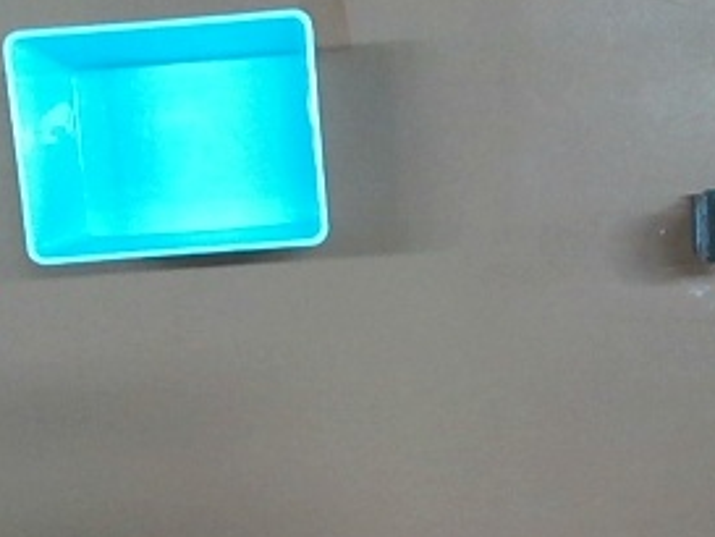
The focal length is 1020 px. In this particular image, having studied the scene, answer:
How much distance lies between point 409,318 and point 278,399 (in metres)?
0.085

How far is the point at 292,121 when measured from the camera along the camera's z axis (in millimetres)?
551

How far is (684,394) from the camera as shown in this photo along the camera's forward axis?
1.823ft

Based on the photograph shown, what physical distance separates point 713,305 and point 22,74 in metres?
0.375

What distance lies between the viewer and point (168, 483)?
56.7 centimetres

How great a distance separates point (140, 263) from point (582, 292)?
0.795ft

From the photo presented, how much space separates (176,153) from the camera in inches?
21.80

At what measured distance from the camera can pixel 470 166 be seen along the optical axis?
55.1cm

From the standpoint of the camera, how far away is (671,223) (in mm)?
549

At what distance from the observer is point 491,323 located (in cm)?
55.6

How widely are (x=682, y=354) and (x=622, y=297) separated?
1.85 inches

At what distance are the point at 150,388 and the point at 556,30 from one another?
11.53 inches

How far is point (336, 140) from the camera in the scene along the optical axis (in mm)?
551

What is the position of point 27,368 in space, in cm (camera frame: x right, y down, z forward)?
(-18.3, 5.6, 56.4)

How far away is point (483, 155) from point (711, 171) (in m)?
0.123

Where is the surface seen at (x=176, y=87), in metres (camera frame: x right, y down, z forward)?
(-0.096, -0.095, 0.552)

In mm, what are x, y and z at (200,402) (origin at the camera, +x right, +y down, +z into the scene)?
(-87, 75, 563)

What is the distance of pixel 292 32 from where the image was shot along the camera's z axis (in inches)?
19.92
